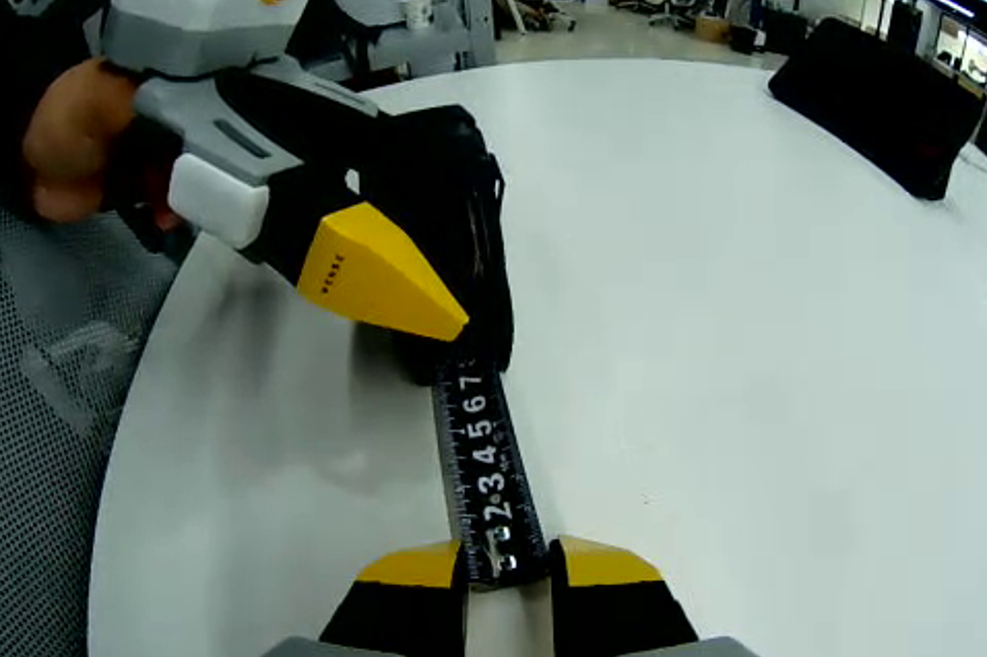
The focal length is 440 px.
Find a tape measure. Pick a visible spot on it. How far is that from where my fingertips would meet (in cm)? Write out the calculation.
Where the fingertips would meet: pixel (508, 537), depth ≈ 12.5 cm
Tape measure: pixel (490, 501), depth ≈ 12.0 cm
Ahead = object depth - fingertip depth = 12.0 - 12.5 = -0.5 cm
Right of the fingertips ≈ -0.5 cm
Down from the fingertips ≈ -1.5 cm
Total distance = √(ahead² + right² + down²) = √((-0.5)² + (-0.5)² + (-1.5)²) = 1.7 cm
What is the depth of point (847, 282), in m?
0.182
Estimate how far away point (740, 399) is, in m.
0.148
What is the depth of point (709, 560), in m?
0.112
